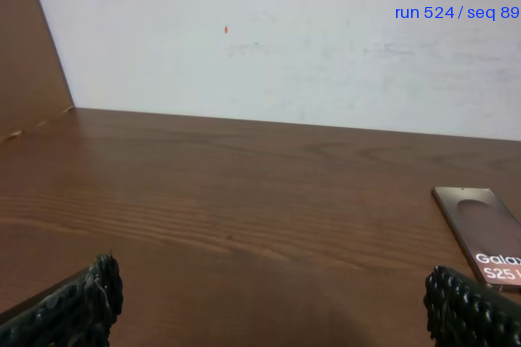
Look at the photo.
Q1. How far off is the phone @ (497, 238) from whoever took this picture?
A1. Roughly 33.8 centimetres

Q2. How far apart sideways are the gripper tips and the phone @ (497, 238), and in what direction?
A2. Right: 23.4 centimetres

